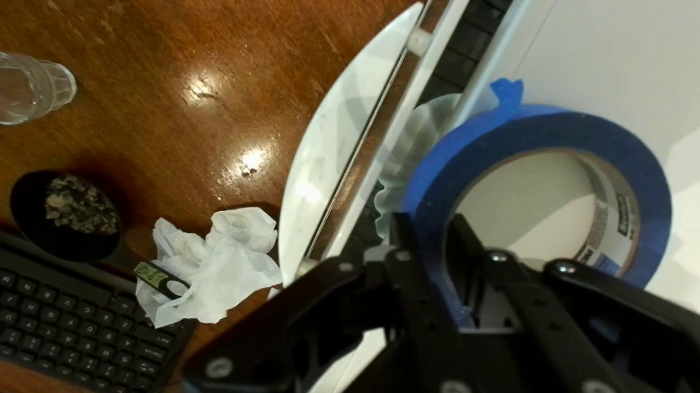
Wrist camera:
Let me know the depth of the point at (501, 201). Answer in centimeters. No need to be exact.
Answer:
I'd say 19 centimeters.
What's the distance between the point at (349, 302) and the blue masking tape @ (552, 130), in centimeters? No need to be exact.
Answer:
Roughly 10 centimeters.
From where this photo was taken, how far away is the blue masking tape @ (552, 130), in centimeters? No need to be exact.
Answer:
Maybe 15 centimeters.
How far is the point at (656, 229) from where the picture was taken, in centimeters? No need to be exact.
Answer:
Around 16 centimeters.
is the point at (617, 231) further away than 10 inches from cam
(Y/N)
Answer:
N
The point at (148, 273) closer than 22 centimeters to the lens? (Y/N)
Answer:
N
